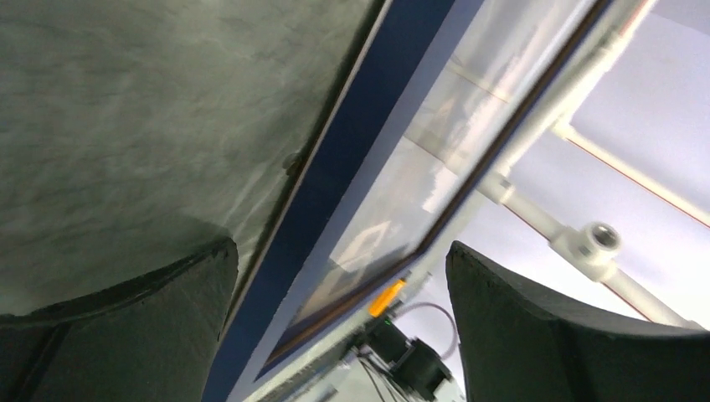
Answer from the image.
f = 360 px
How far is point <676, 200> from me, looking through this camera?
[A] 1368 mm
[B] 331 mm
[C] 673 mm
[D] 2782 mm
[C] 673 mm
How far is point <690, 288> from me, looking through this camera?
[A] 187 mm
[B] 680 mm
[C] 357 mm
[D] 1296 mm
[B] 680 mm
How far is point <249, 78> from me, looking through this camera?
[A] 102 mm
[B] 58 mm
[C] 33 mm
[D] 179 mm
[A] 102 mm
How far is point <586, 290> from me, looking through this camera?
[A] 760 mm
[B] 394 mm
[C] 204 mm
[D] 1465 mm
[A] 760 mm
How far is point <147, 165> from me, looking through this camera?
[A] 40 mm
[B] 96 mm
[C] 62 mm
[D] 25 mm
[B] 96 mm
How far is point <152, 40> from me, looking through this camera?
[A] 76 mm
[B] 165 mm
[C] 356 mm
[A] 76 mm
